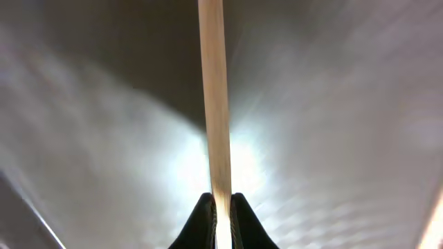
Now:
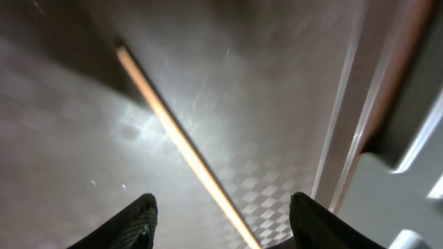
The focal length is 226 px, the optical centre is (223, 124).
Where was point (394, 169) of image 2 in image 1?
out of view
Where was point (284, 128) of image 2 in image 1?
[400, 172]
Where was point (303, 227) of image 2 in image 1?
on the gripper
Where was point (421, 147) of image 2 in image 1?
out of view
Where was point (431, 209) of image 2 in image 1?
out of view
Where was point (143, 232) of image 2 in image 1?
on the gripper
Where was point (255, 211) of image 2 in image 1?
out of view
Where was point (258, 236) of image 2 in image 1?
out of view
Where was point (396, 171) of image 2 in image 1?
out of view
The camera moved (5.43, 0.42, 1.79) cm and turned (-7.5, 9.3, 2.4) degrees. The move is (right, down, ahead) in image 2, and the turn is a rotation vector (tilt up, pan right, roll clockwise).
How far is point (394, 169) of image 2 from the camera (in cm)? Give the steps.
Same point in image 1: out of view, so can't triangulate
Depth ≈ 17.3 cm
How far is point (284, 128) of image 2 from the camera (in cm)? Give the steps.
Same point in image 1: (400, 172)
Lens distortion: small
With the camera's turn undone = (400, 172) rotated by (7.5, -9.3, -2.4) degrees = (346, 133)
Parallax in x = 346 - 284 = 62 px
Pixels from centre = 346 - 223 = 123 px
Depth = (focal length × move right - pixels from centre × move ahead) / parallax = (226 × 5.43 - 123 × 1.79) / 62 = (1227.18 - 220.17) / 62 = 1007.01 / 62 = 16.2 cm
